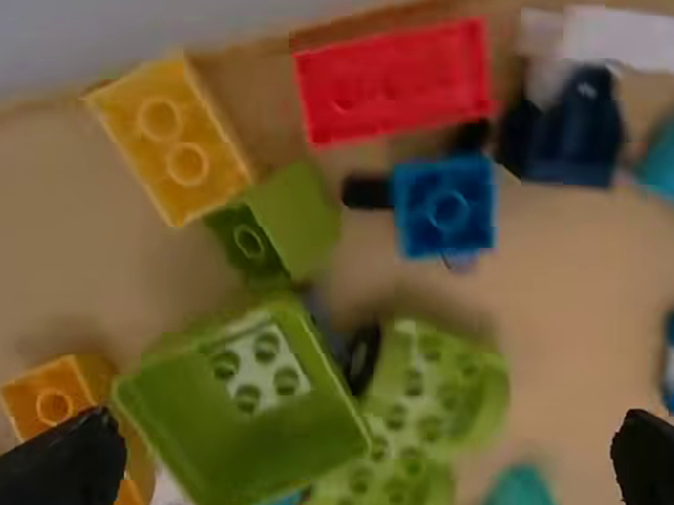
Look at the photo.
Question: I need to center on the yellow block located at (170,140). Shift left or right?
Answer: Left

Question: Along the hand's own axes, what displacement gets it to the small green block located at (293,222)? A rough figure will do.
Answer: Left 24 mm; up 4 mm; forward 93 mm

Question: What advance is still needed to bring the fingertips level with the yellow block located at (170,140)? A rough figure will do.
Answer: About 94 mm

